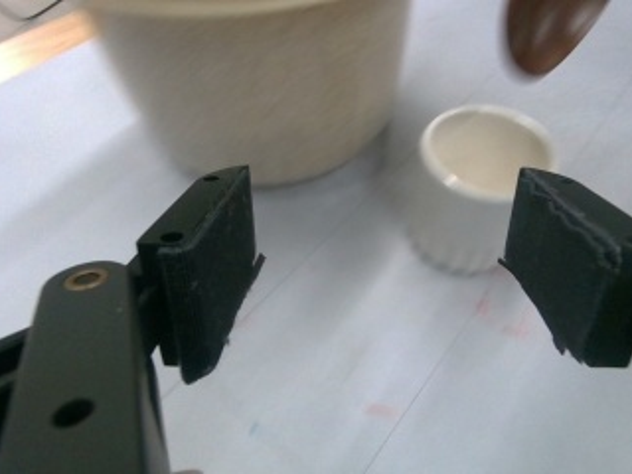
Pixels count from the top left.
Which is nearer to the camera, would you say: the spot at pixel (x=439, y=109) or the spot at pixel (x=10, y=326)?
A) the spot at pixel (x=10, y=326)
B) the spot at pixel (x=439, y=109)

A

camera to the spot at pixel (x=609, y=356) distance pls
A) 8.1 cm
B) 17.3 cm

A

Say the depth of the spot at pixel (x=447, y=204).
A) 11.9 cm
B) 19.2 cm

B

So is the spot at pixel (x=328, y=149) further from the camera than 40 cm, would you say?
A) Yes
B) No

B

